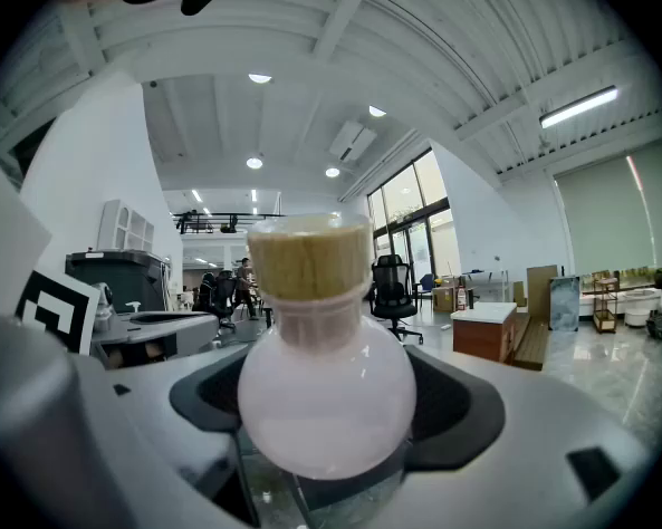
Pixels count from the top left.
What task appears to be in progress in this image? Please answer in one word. Grasping
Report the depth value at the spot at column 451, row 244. From where the picture was taken, the spot at column 451, row 244 is about 3.79 m away.
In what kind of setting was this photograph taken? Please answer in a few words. A spacious, high-ceilinged indoor workspace
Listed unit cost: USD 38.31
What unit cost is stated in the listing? The stated unit cost is USD 38.31.
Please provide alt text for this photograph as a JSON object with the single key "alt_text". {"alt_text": "A wide-angle view from a gripper of a round, pale bottle with a wood-like stopper, in a bright room with a high white ceiling."}
